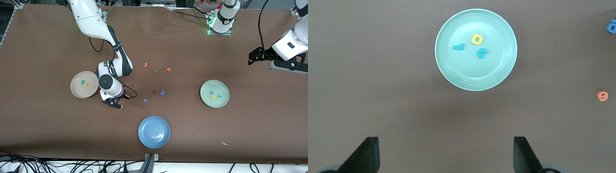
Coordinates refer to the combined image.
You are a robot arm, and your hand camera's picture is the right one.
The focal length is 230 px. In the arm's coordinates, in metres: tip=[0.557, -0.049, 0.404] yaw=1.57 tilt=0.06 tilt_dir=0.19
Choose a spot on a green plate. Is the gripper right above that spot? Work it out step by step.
Green plate: pixel (448, 67)
Spot straight below the gripper: (455, 56)
Gap right in the image ~ -0.018 m
Gap up in the image ~ -0.027 m
Image right, in the arm's axes = (cos(yaw), sin(yaw)) = (cos(1.57), sin(1.57)) = (0.001, 1.000)
Image up, in the arm's axes = (-sin(yaw), cos(yaw)) = (-1.000, 0.001)
Move = gap right * image right + gap up * image up = -0.018 * (0.001, 1.000) + (-0.027) * (-1.000, 0.001) = (0.027, -0.018) m
New position = tip + move = (0.557, -0.049) + (0.027, -0.018) = (0.584, -0.067) m
Distance to move = sqrt(0.027**2 + (-0.018)**2) = 0.032 m
Lined up (within 0.02 m)? 0.032 >= 0.02, so no
